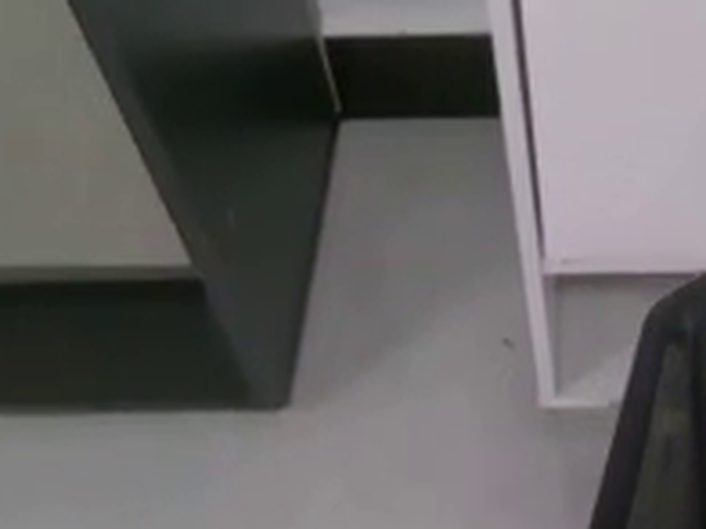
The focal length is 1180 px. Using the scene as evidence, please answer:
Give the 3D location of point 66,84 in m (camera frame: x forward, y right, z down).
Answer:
(0.598, -0.128, -0.081)

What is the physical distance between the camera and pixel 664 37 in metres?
0.53

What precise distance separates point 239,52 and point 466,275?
0.722 ft

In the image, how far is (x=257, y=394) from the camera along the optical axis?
784 mm

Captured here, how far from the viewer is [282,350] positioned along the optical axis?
0.80m

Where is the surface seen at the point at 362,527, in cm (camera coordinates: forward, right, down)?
(75.0, 0.5, 16.6)

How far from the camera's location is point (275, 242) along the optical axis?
0.80m

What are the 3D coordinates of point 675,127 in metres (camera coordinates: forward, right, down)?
(0.572, 0.157, -0.068)

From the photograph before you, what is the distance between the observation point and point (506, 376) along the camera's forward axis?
0.80 m

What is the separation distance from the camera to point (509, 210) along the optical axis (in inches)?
34.84

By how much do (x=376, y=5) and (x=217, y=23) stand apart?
21.7 cm

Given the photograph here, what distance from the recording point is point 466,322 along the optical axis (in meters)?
0.82

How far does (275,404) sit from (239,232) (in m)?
0.13

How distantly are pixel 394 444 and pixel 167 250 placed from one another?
201 mm

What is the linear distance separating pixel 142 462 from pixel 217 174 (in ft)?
0.71

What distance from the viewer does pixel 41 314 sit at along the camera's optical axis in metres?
0.82

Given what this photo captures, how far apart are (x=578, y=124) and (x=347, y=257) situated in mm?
321

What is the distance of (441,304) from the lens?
83.6 cm
